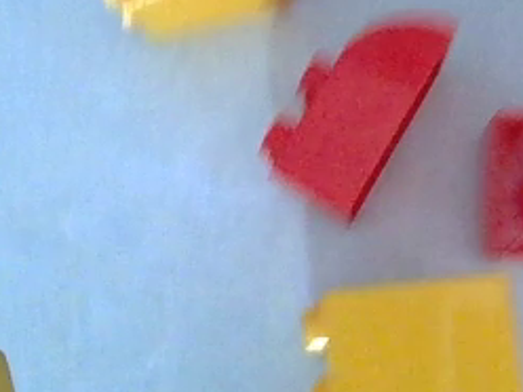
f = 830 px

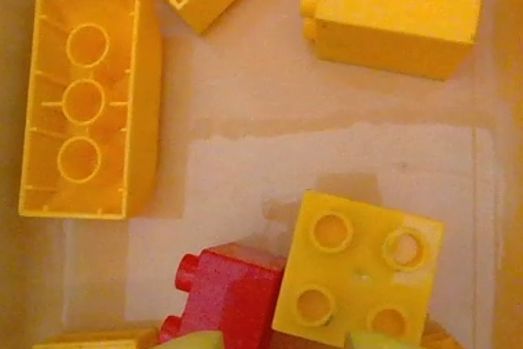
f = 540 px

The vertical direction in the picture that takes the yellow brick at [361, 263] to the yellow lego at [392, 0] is up.
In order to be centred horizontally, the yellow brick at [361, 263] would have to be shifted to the left.
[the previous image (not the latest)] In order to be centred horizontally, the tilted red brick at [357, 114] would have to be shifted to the left.
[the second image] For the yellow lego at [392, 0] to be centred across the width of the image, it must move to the left.
